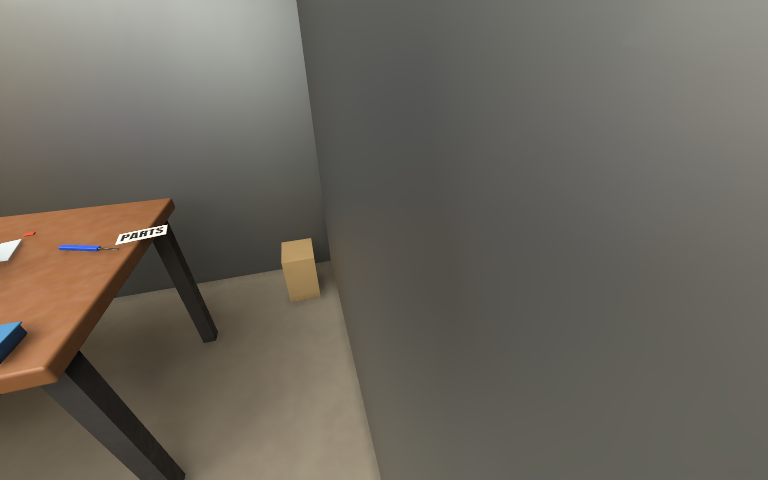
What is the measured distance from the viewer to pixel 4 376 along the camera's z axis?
58.4cm

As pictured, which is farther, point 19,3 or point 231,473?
point 19,3

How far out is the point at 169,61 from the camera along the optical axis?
1381 millimetres

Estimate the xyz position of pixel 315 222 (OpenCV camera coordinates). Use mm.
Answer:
(-455, -116, 2002)

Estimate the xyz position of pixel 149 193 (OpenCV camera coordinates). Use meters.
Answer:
(-1.276, -0.253, 1.640)

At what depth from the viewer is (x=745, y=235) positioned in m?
0.070

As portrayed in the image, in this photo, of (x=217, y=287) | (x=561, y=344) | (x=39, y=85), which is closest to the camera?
(x=561, y=344)

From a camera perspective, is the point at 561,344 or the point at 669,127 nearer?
the point at 669,127

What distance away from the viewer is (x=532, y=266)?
0.464ft

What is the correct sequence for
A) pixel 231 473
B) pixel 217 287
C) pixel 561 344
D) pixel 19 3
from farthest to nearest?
pixel 217 287 → pixel 19 3 → pixel 231 473 → pixel 561 344

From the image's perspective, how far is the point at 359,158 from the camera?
0.513 m

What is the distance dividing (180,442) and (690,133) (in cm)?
164.0

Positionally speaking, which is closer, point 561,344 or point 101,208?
point 561,344

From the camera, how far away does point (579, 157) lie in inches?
4.28

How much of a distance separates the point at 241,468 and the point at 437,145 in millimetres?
1395

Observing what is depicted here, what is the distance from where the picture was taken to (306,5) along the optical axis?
38.35 inches

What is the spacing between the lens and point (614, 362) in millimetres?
108

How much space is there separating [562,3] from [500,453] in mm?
244

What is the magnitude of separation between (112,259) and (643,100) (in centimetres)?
121.5

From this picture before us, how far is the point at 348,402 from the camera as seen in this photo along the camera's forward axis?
4.308 ft

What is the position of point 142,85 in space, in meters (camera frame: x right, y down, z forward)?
(-1.121, -0.717, 1.399)

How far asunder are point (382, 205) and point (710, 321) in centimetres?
34.7

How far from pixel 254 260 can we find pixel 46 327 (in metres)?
1.344
